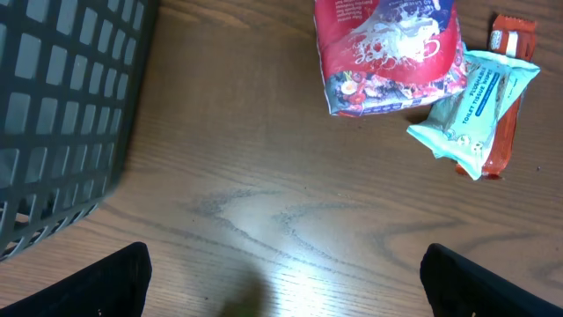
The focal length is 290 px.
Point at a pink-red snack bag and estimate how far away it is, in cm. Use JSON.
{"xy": [391, 47], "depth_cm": 26.2}
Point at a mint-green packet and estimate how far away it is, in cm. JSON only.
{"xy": [456, 131], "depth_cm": 27.9}
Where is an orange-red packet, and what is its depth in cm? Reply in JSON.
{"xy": [513, 34], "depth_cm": 29.7}
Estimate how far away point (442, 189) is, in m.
0.328
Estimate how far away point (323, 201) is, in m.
0.337
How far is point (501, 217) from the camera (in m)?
0.326
